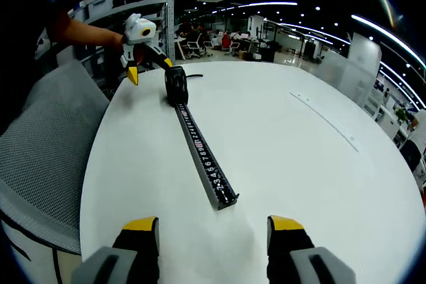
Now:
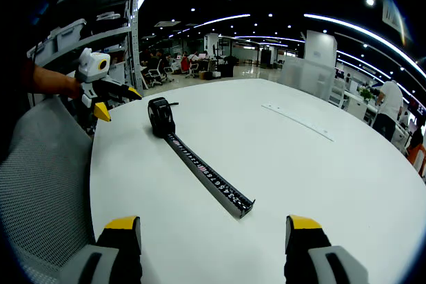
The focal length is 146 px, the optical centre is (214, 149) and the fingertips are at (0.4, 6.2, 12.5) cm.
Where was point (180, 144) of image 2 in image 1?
[187, 115]
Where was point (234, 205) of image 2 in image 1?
[215, 193]
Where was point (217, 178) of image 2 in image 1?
[209, 158]
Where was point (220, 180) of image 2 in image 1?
[212, 161]
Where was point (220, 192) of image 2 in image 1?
[206, 175]
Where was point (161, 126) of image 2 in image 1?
[173, 94]
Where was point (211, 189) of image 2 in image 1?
[199, 169]
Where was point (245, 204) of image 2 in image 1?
[228, 196]
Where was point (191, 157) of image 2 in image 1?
[193, 130]
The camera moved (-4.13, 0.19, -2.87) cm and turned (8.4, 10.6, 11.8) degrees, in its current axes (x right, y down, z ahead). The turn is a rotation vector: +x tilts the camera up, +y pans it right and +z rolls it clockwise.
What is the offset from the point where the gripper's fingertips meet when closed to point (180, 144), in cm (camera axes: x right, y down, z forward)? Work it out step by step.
Same point in image 1: (187, 115)
Lens distortion: small
Corrected for the turn = (187, 115) rotated by (-8.4, -10.6, -11.8) degrees = (154, 145)
Parallax in x = 154 - 180 = -26 px
Pixels from centre = 154 - 214 = -60 px
Depth = (focal length * move right - pixels from centre * move ahead) / parallax = (146 * (-4.13) - (-60) * (-2.87)) / (-26) = (-602.98 - 172.2) / (-26) = -775.18 / (-26) = 29.8 cm
Right of the camera = (x - centre x) * depth / focal length = (180 - 214) * 29.8 / 146 = -6.9 cm
Down from the camera = (y - centre y) * depth / focal length = (144 - 149) * 29.8 / 146 = -1.0 cm
Offset = (right, down, depth) - fingertips = (-6.9, -1.0, 29.8) - (0.4, 6.2, 12.5) = (-7.3, -7.2, 17.3) cm
Between the fingers? no
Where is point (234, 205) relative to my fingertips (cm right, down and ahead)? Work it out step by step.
Same point in image 1: (215, 193)
Lens distortion: small
Corrected for the turn = (215, 193) rotated by (-8.4, -10.6, -11.8) degrees = (199, 220)
Parallax in x = 199 - 234 = -35 px
Pixels from centre = 199 - 214 = -15 px
Depth = (focal length * move right - pixels from centre * move ahead) / parallax = (146 * (-4.13) - (-15) * (-2.87)) / (-35) = (-602.98 - 43.05) / (-35) = -646.03 / (-35) = 18.5 cm
Right of the camera ≈ 2.6 cm
Down from the camera ≈ 7.4 cm
Offset = (right, down, depth) - fingertips = (2.6, 7.4, 18.5) - (0.4, 6.2, 12.5) = (2.2, 1.2, 6.0) cm
Between the fingers? no
